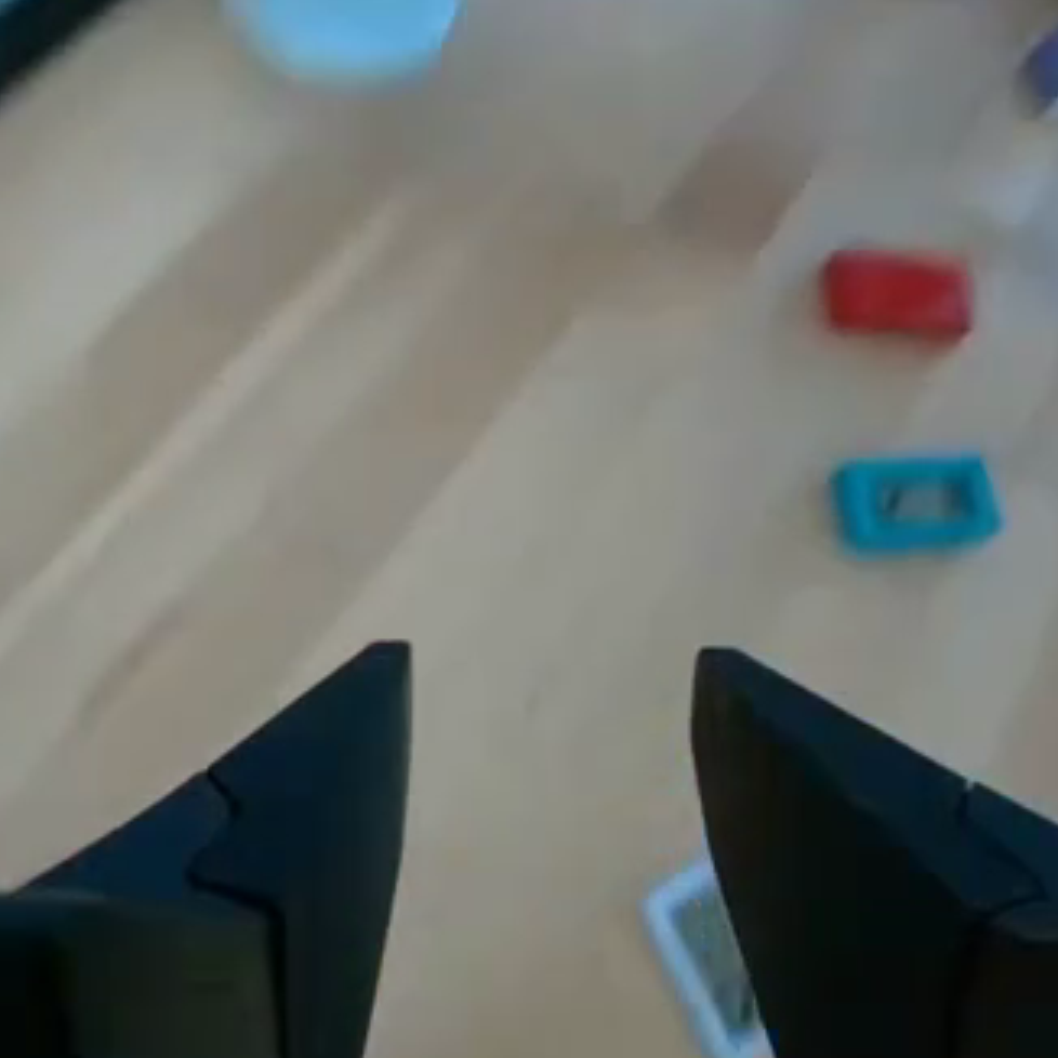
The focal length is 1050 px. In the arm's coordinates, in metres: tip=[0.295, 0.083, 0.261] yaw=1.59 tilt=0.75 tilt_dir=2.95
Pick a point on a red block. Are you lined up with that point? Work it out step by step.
Red block: at (890, 290)
Spot straight below the gripper: (336, 860)
Offset right in the image: about 0.230 m
Offset up in the image: about 0.234 m
Image right, in the arm's axes = (cos(yaw), sin(yaw)) = (cos(1.59), sin(1.59)) = (-0.019, 1.000)
Image up, in the arm's axes = (-sin(yaw), cos(yaw)) = (-1.000, -0.019)
Move = offset right * image right + offset up * image up = 0.230 * (-0.019, 1.000) + 0.234 * (-1.000, -0.019) = (-0.238, 0.226) m
Target = tip + move = (0.295, 0.083) + (-0.238, 0.226) = (0.057, 0.309) m
Length of the move = sqrt((-0.238)^2 + 0.226^2) = 0.328 m
Lined up (within 0.02 m)? 0.328 >= 0.02, so no
